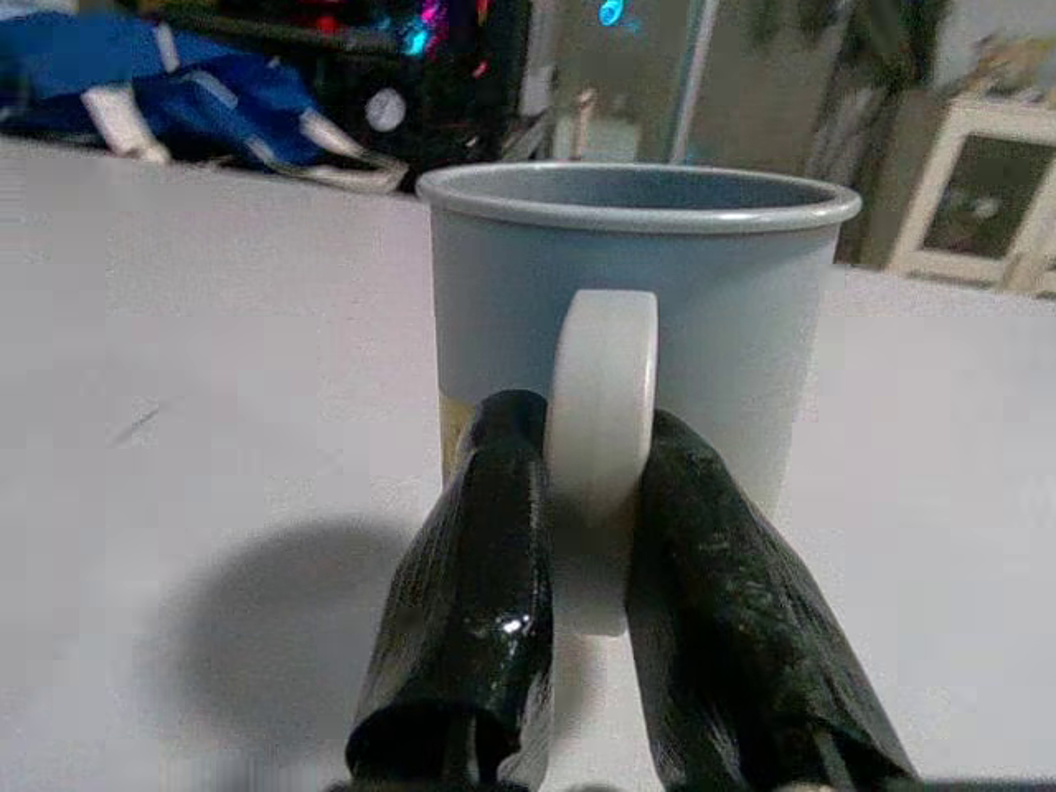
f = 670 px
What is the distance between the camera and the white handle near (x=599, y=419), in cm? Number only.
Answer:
8
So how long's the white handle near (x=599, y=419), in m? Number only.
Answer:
0.05
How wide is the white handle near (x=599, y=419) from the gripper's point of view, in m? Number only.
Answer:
0.01
